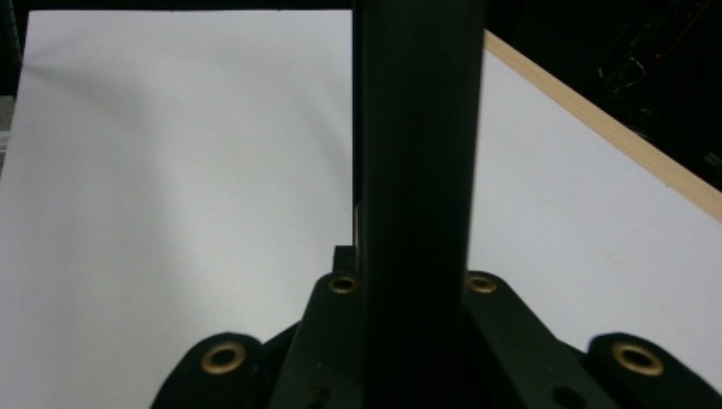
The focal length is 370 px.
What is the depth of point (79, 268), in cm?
19.6
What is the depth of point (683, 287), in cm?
25.6
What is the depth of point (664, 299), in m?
0.247
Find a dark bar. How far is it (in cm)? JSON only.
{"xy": [423, 34], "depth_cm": 4.2}
